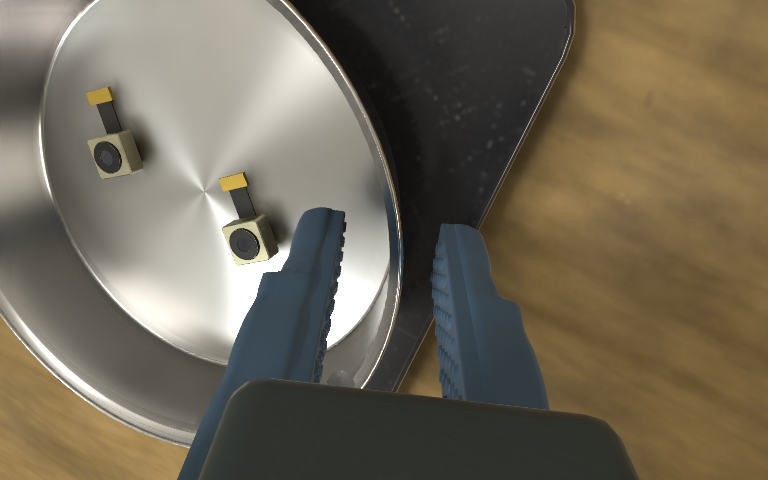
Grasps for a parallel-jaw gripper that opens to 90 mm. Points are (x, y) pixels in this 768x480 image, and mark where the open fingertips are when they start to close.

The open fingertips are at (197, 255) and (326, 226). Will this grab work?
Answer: Yes

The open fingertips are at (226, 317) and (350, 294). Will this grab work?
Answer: No

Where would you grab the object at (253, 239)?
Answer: [[210, 245], [305, 225]]

